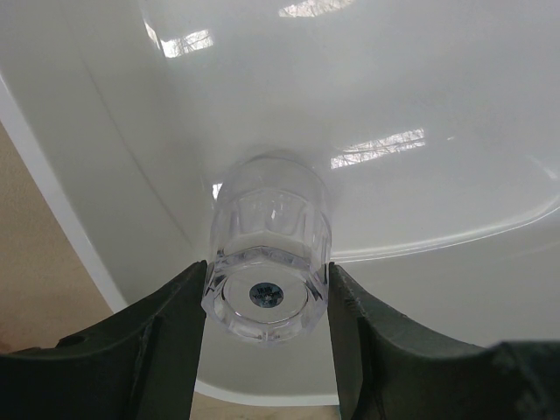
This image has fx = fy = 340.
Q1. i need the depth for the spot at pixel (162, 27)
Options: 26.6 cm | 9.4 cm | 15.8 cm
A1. 15.8 cm

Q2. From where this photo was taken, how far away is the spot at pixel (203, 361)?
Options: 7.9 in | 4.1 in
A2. 4.1 in

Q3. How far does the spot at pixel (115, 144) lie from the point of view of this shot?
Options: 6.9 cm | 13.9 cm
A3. 13.9 cm

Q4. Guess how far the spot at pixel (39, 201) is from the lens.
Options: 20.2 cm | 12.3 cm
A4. 20.2 cm

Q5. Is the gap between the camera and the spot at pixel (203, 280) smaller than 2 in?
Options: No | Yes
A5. No

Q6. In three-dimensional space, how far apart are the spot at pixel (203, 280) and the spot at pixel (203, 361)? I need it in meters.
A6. 0.027 m

